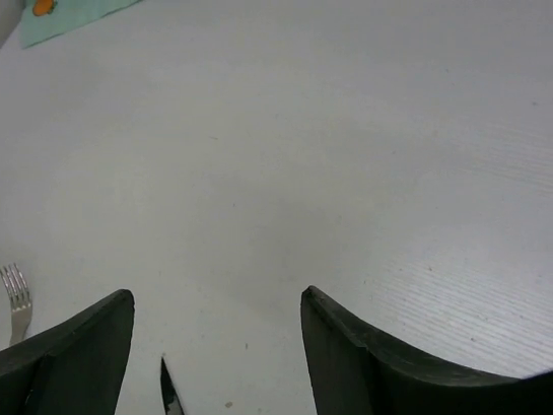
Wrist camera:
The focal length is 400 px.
1. Where does the silver fork seen at <15, 283> sit laterally compared with the fingertips in centimeters?
21.5 left
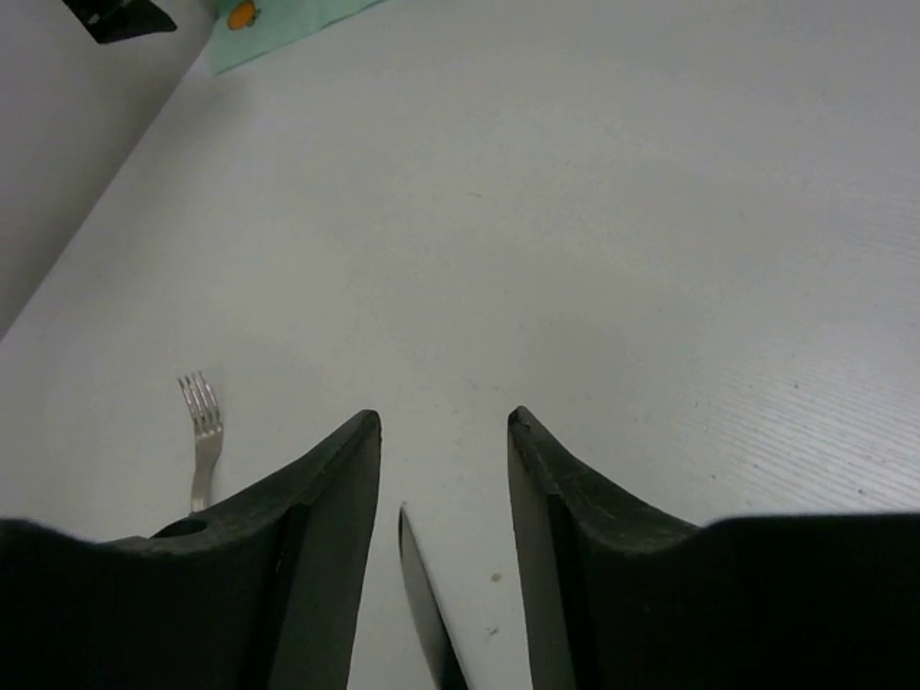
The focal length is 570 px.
2. Where does the silver fork seen at <199, 394> sit laterally compared with the fingertips in centimeters?
19.2 left
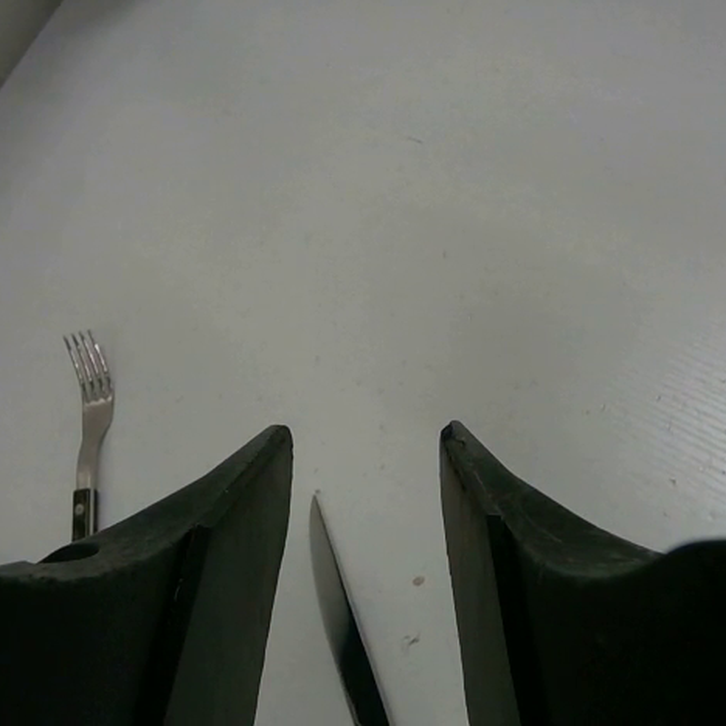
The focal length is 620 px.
3. Where does the silver fork seen at <84, 349> sit laterally compared with the fingertips in centimeters?
19.4 left
